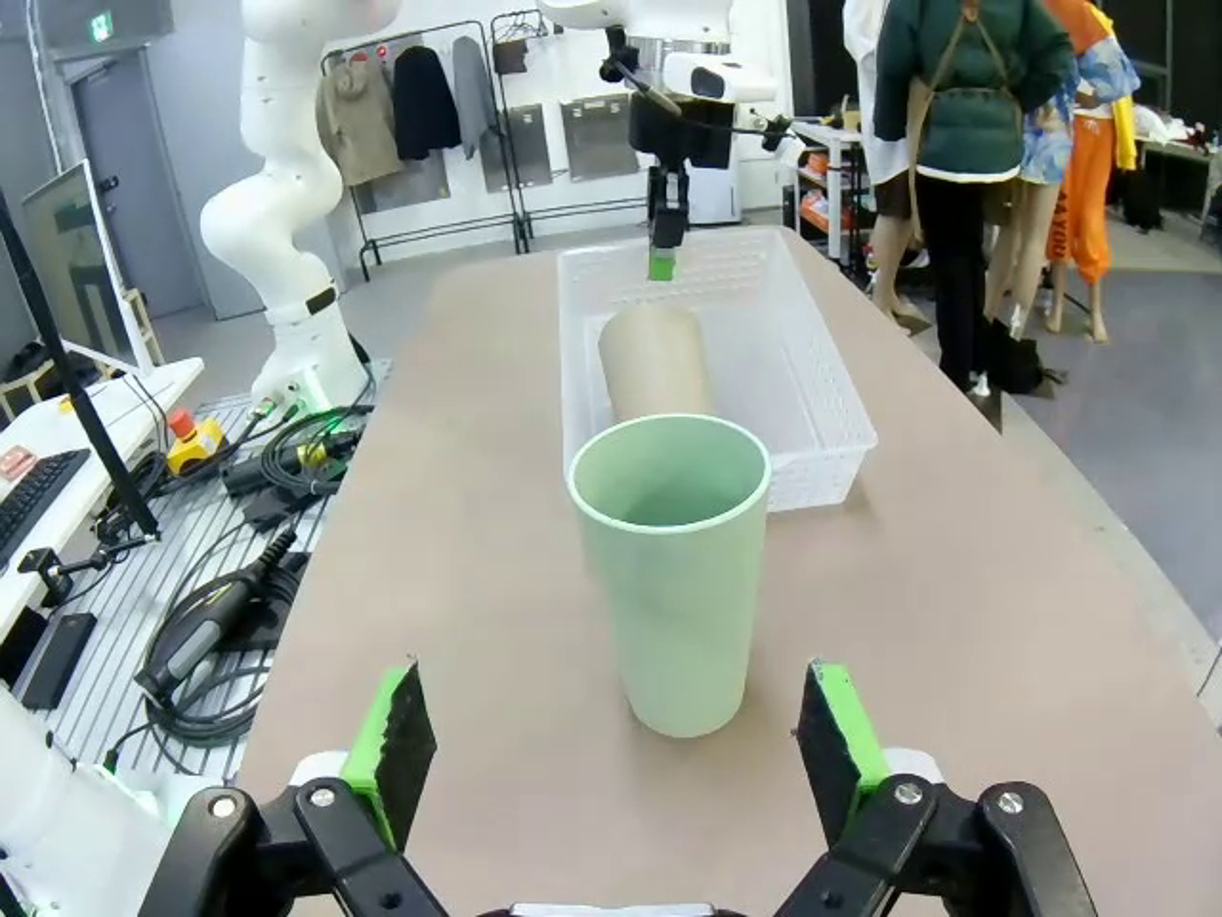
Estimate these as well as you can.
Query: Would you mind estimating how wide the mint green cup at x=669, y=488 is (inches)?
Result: 2.9 inches
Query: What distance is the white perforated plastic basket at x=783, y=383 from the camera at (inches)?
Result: 24.7 inches
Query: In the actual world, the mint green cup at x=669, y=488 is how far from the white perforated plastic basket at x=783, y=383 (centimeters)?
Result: 33.0 centimeters
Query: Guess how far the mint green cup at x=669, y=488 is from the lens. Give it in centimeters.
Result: 33.8 centimeters
